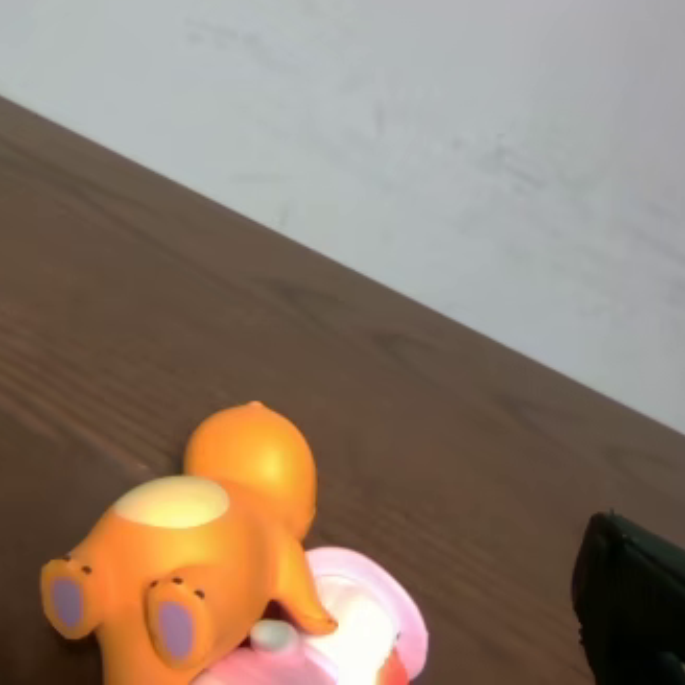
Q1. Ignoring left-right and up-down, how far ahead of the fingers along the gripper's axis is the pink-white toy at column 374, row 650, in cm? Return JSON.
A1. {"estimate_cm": 8.9}

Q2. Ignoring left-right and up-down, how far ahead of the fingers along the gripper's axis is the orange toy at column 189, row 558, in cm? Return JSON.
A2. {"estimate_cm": 8.6}

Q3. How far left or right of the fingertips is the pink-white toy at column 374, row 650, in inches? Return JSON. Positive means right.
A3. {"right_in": 1.8}

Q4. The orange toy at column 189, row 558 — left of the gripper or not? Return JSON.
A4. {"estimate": true}

